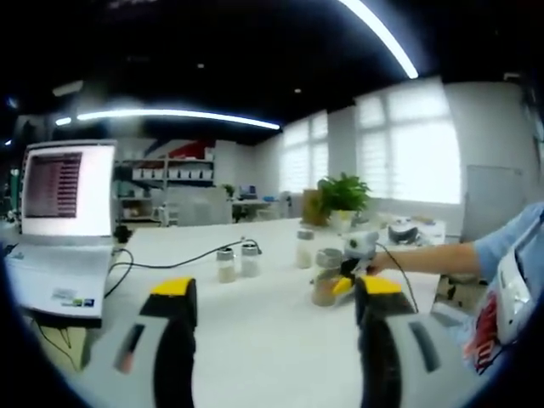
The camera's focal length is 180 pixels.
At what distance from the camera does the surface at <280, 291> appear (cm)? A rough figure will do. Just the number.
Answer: 40
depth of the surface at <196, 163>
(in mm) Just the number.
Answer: 4746
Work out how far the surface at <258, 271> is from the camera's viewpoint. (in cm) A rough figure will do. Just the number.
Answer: 51
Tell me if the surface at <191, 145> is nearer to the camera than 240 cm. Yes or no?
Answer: No.
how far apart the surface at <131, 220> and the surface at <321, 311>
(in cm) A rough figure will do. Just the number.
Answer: 543
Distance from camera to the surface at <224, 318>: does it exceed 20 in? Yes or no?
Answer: No.
